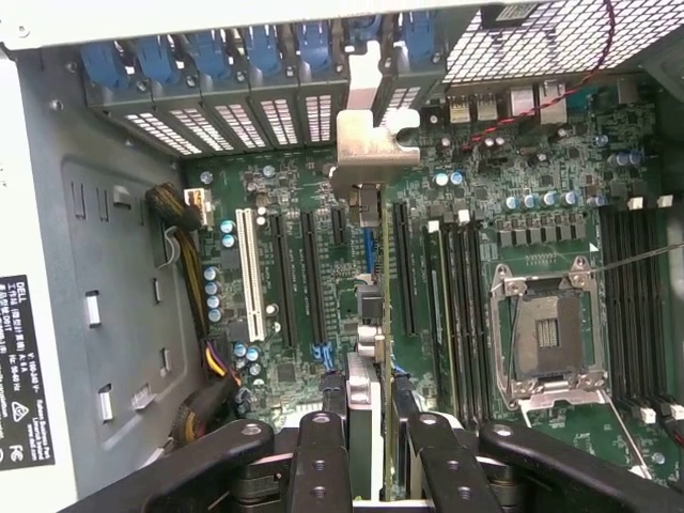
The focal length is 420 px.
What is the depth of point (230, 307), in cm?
28.3
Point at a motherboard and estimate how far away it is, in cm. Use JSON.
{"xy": [528, 208], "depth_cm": 28.7}
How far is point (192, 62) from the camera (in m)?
0.169
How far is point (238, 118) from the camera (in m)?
0.206
